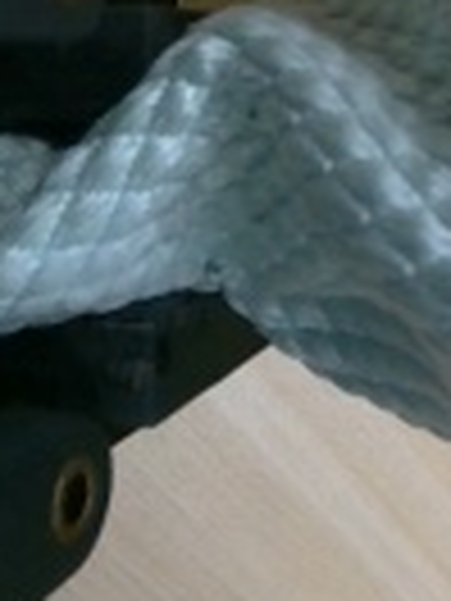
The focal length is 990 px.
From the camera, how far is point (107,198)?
74 mm.
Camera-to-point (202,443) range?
196 mm.
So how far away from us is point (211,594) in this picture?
201 mm.
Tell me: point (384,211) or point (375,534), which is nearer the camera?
Point (384,211).
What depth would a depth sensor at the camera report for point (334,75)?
69 mm.
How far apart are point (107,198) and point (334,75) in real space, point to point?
19 mm.
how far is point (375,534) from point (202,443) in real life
51 mm.
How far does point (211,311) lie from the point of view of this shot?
91 mm.
